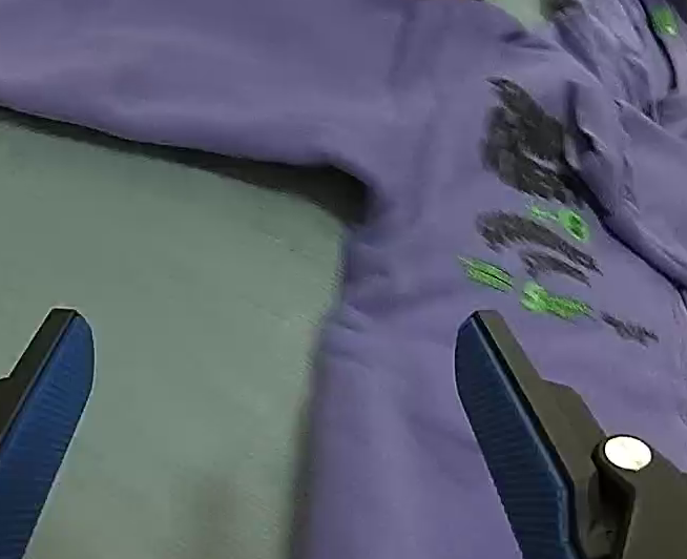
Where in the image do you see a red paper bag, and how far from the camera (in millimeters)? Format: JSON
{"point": null, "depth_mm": null}
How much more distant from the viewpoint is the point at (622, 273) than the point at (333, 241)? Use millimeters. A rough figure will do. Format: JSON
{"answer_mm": 83}
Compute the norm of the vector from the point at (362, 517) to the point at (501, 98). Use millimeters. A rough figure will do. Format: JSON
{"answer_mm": 254}
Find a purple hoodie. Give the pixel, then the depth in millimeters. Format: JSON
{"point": [411, 460], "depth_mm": 252}
